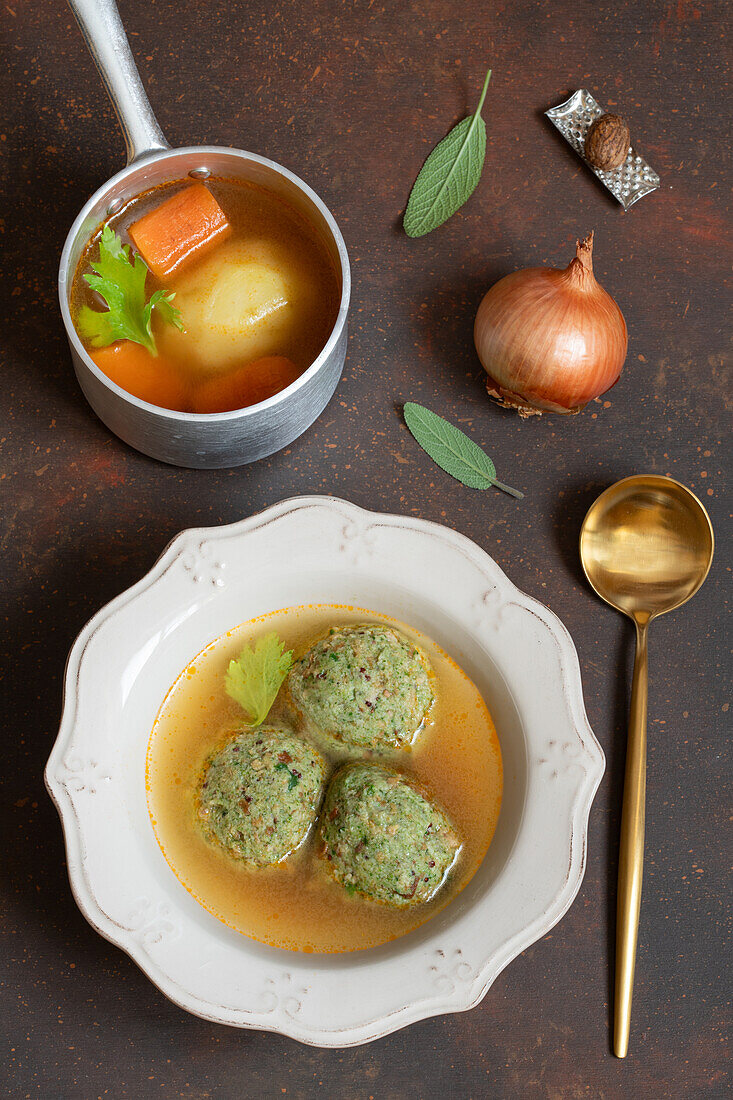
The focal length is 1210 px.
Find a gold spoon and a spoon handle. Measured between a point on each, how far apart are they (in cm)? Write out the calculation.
Gold spoon: pixel (642, 584), depth ~ 54.6 cm
Spoon handle: pixel (630, 851), depth ~ 52.7 cm
Difference across the image ~ 11.6 cm
Depth difference = 54.6 - 52.7 = 1.9 cm
Distance = sqrt(difference across the image**2 + depth difference**2) = sqrt(11.6**2 + 1.9**2) = 11.8 cm
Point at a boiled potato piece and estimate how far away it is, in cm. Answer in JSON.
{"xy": [238, 307], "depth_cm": 49.3}
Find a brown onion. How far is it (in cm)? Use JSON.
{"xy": [550, 337], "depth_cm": 51.5}
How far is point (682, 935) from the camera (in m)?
0.539
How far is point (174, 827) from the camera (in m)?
0.489
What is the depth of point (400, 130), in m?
0.567
